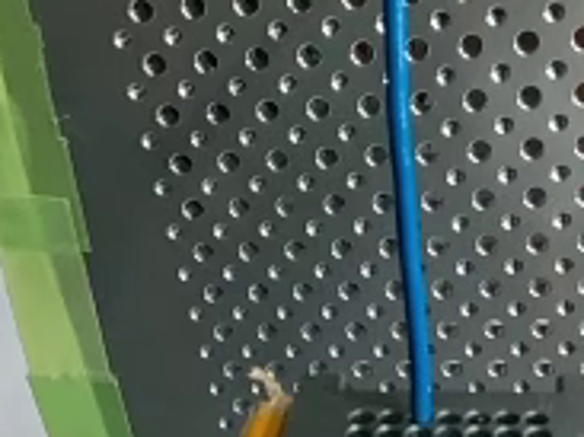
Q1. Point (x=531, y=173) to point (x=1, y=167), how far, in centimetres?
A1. They're about 21.6 centimetres apart.

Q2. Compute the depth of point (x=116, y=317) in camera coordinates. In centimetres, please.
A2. 44.1 centimetres from the camera.

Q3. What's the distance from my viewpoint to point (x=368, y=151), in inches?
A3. That's 14.7 inches.

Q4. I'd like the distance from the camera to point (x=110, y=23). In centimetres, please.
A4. 37.8 centimetres or so.

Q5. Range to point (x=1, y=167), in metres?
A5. That's 0.420 metres.

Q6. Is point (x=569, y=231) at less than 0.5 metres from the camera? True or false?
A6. True

